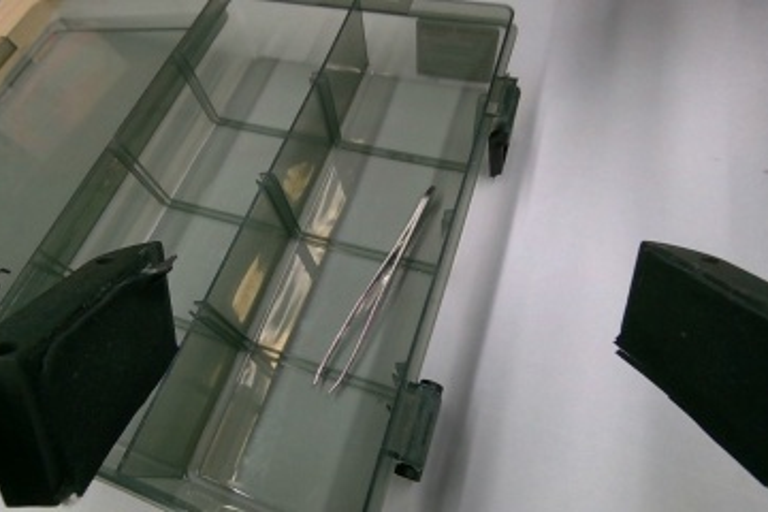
1. How far off is the tweezers from whoever took this picture? (in centimeters) No need to be exact. Spell it out.
seventeen centimetres
